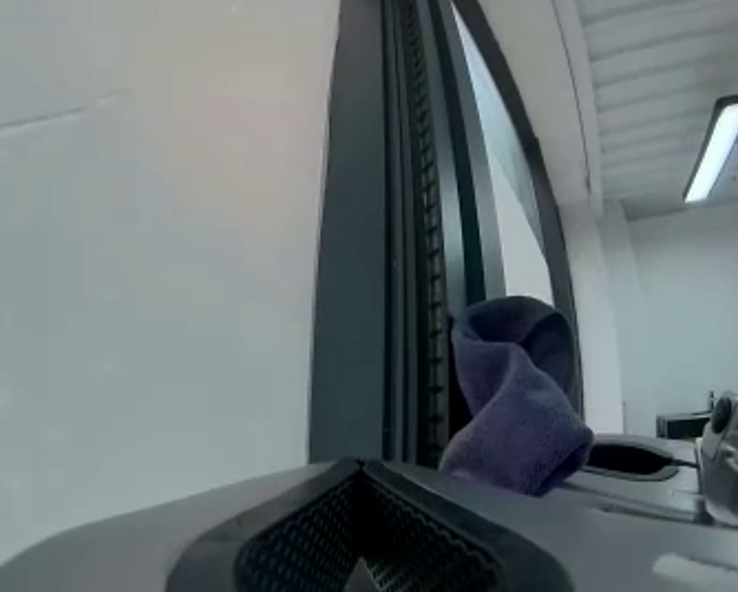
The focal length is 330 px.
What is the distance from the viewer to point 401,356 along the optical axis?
0.173m

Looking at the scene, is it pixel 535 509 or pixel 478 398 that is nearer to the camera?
pixel 535 509

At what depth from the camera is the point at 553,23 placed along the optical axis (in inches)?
45.91

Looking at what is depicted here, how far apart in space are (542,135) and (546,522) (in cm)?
235.3

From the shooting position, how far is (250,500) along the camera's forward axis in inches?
2.90

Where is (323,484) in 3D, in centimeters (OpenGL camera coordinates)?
(-1.3, -5.5, -8.9)

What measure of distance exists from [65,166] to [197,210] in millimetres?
65

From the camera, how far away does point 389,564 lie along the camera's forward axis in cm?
8.4

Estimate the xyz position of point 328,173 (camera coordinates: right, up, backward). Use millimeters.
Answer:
(-30, 91, -240)

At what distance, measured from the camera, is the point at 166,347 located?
0.433 ft

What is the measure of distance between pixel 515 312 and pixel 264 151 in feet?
0.574

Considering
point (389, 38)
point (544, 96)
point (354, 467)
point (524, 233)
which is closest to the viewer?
point (354, 467)

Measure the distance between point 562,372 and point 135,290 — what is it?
0.200 metres

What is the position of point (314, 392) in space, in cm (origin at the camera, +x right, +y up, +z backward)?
(-3.3, -5.9, -19.7)

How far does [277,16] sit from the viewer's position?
0.224 meters

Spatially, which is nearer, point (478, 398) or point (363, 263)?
point (478, 398)

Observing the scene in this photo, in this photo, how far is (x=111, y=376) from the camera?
110mm

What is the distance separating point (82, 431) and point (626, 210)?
3888 mm

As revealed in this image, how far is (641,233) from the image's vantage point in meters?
2.766

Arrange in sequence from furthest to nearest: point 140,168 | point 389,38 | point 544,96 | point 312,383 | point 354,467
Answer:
point 544,96
point 389,38
point 312,383
point 140,168
point 354,467

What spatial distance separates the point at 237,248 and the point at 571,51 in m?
2.010

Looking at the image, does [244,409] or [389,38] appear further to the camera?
[389,38]

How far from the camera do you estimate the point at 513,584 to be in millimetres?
46
